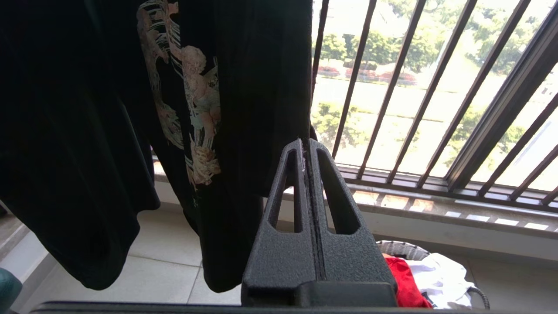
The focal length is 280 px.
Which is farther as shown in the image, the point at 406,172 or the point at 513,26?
the point at 406,172

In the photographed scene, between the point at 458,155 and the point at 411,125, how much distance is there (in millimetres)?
291

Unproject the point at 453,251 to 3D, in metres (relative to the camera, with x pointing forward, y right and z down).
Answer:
(1.278, 0.793, 0.419)

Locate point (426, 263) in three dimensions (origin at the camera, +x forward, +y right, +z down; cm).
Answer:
(88.3, 46.3, 32.5)

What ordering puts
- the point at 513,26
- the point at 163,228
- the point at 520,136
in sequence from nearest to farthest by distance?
the point at 513,26 → the point at 520,136 → the point at 163,228

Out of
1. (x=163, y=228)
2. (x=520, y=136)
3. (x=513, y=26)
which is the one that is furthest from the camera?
(x=163, y=228)

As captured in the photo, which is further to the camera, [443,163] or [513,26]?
[443,163]

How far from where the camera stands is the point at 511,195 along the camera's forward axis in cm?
112.4

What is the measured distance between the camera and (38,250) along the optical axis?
1.075 meters

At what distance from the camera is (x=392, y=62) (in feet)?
2.865

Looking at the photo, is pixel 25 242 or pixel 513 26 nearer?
pixel 513 26

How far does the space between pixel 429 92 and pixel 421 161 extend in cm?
33.2

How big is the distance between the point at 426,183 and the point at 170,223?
1.147 m

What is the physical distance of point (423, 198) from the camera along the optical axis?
1169mm

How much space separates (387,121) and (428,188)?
360 millimetres

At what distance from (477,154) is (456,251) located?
49.4cm

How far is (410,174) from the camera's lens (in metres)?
1.184

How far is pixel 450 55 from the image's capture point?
0.829 meters

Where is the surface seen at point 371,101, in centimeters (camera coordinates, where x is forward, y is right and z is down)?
(97.9, 32.0, -20.2)

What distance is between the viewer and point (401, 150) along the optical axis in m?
1.058

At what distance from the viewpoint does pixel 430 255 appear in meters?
0.901

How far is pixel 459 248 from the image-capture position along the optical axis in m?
1.256

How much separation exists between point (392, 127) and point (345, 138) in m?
0.172
